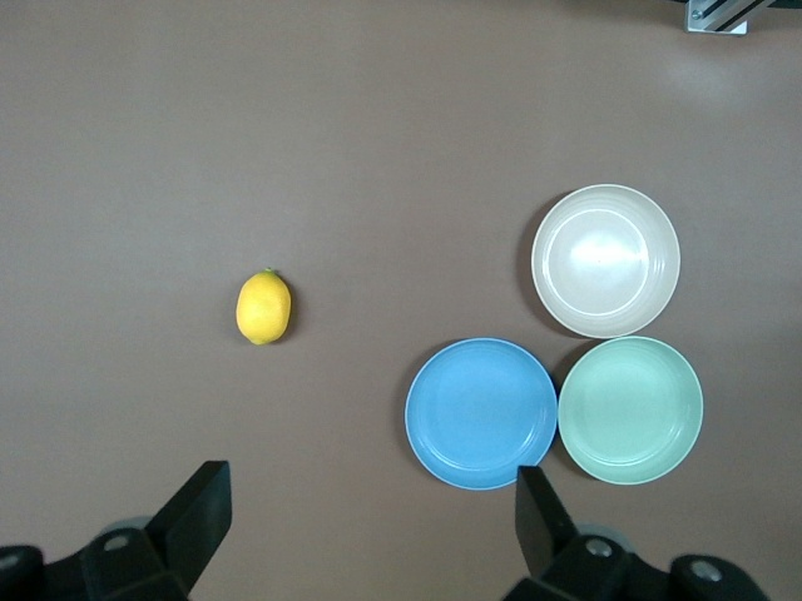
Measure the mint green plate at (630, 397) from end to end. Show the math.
Physical size ≈ 19.6 cm
Endpoints: (630, 337), (630, 483)
Size in pixels = 483 − 337 = 146 px
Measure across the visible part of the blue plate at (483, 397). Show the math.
Physical size ≈ 20.0 cm
Endpoints: (420, 460), (541, 366)
Size in pixels = √((541 − 420)² + (460 − 366)²) = 153 px
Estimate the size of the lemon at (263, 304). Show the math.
Physical size ≈ 8.6 cm
Endpoints: (263, 271), (263, 343)
Size in pixels = 343 − 271 = 72 px
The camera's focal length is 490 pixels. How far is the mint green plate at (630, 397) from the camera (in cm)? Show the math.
Distance from the camera = focal length × physical size ÷ size in pixels = 490 × 19.6 ÷ 146 = 65.8 cm
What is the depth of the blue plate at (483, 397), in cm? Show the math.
Distance from the camera = focal length × physical size ÷ size in pixels = 490 × 20.0 ÷ 153 = 64.1 cm
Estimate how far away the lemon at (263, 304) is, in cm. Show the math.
Distance from the camera = focal length × physical size ÷ size in pixels = 490 × 8.6 ÷ 72 = 58.5 cm
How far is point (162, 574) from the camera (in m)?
0.090
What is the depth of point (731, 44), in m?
0.645
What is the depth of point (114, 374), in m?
0.616
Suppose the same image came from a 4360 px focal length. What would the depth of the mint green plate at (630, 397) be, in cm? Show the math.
Distance from the camera = focal length × physical size ÷ size in pixels = 4360 × 19.6 ÷ 146 = 585.3 cm
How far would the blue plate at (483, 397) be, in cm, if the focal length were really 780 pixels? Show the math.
Distance from the camera = focal length × physical size ÷ size in pixels = 780 × 20.0 ÷ 153 = 102.0 cm
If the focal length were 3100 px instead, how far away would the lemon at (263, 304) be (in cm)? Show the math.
Distance from the camera = focal length × physical size ÷ size in pixels = 3100 × 8.6 ÷ 72 = 370.3 cm
